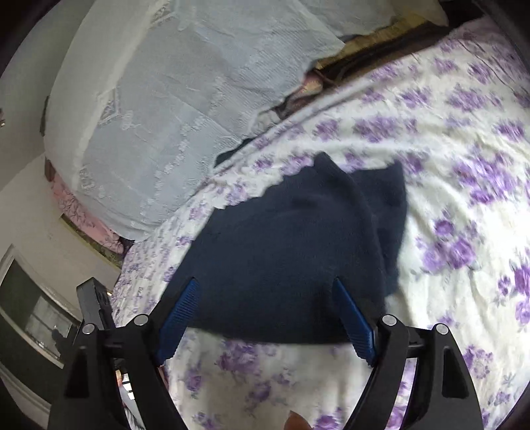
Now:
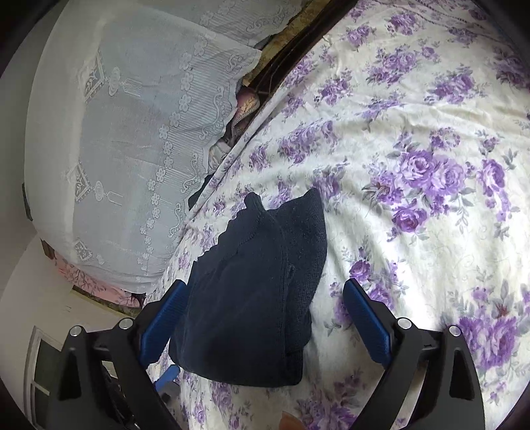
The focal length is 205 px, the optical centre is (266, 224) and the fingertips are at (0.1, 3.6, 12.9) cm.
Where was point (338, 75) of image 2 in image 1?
[420, 89]
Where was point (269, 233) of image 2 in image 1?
[345, 189]
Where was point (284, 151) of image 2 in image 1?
[359, 130]
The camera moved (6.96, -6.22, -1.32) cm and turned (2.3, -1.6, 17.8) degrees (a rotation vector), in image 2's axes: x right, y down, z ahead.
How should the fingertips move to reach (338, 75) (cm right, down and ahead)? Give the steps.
In image 1: (420, 89)
Lens distortion: too large to triangulate
Depth by eye ≈ 20.6 cm
Right of the camera ≈ 9.6 cm
Down from the camera ≈ -19.9 cm
From the fingertips = (right, down, depth) - fingertips = (9.6, -19.9, 20.6) - (0.1, 3.6, 12.9) = (9.5, -23.5, 7.7) cm
Between the fingers? no
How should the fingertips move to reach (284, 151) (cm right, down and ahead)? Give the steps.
In image 1: (359, 130)
Lens distortion: too large to triangulate
Depth by eye ≈ 26.2 cm
Right of the camera ≈ 2.4 cm
Down from the camera ≈ -9.8 cm
From the fingertips = (right, down, depth) - fingertips = (2.4, -9.8, 26.2) - (0.1, 3.6, 12.9) = (2.3, -13.4, 13.3) cm
Between the fingers? no
